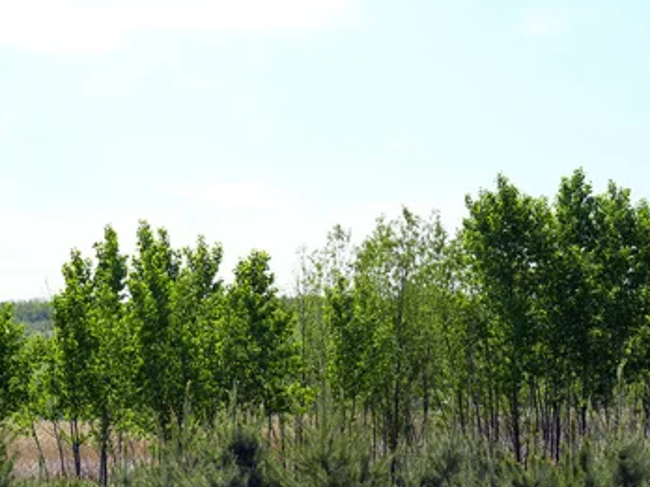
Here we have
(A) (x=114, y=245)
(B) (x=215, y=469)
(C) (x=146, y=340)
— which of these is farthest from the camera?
(A) (x=114, y=245)

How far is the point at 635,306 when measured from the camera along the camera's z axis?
138 feet

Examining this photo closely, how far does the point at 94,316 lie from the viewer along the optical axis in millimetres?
42247

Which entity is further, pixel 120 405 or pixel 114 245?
pixel 114 245

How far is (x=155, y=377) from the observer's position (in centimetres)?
3859

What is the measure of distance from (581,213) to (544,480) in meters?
21.7

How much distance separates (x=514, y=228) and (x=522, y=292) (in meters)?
2.62

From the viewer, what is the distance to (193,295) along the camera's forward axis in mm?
43425

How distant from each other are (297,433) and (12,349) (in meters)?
15.2

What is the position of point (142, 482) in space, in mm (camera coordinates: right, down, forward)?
(-5303, 6964, 29262)

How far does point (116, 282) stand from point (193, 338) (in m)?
11.4

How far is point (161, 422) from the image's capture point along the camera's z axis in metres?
39.5

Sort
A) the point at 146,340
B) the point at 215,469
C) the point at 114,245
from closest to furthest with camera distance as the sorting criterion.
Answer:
1. the point at 215,469
2. the point at 146,340
3. the point at 114,245

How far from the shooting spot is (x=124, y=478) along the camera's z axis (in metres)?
28.8

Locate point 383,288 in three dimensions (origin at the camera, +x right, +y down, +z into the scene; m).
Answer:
(2.44, 1.87, 41.95)

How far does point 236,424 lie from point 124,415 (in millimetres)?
15311

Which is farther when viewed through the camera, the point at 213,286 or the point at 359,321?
the point at 213,286

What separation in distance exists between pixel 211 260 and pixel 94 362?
11.1 meters

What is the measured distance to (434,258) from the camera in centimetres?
4288

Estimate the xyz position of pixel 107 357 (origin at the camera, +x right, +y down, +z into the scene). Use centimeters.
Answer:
(-875, 459, 4050)

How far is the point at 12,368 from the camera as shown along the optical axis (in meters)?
39.7

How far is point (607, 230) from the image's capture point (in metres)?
42.9

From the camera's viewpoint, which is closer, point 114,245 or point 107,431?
point 107,431
